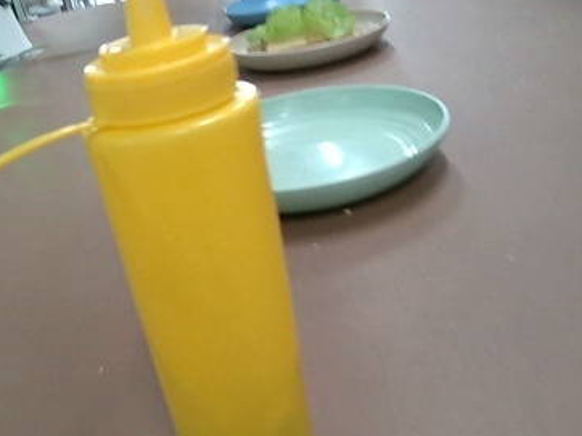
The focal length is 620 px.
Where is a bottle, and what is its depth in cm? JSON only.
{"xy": [174, 142], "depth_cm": 14.3}
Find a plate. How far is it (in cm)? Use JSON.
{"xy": [343, 145], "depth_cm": 45.8}
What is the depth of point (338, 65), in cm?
68.5
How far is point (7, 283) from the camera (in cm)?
39.1
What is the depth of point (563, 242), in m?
0.307
